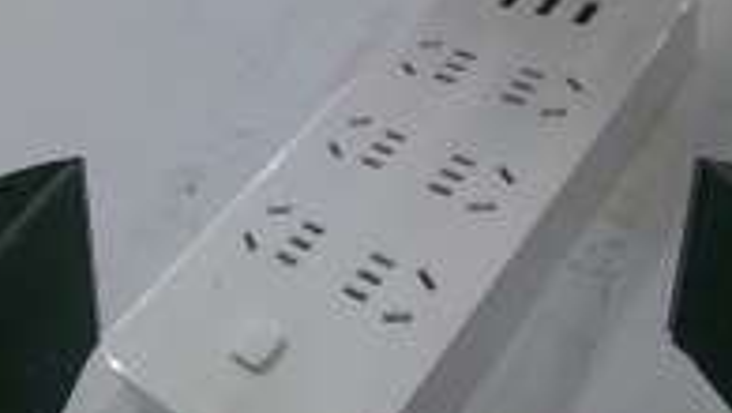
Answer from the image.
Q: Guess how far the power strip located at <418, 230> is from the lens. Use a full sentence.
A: The power strip located at <418, 230> lies at roughly 232 mm from the camera.
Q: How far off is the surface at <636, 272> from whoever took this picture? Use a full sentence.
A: Looking through the camera, the surface at <636, 272> is about 245 mm away.
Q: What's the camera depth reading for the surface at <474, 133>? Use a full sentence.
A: The surface at <474, 133> appears at a camera distance of 254 mm.
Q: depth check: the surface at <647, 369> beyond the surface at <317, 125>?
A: no
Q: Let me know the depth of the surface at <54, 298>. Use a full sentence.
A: The surface at <54, 298> has a depth from the camera of 91 mm.
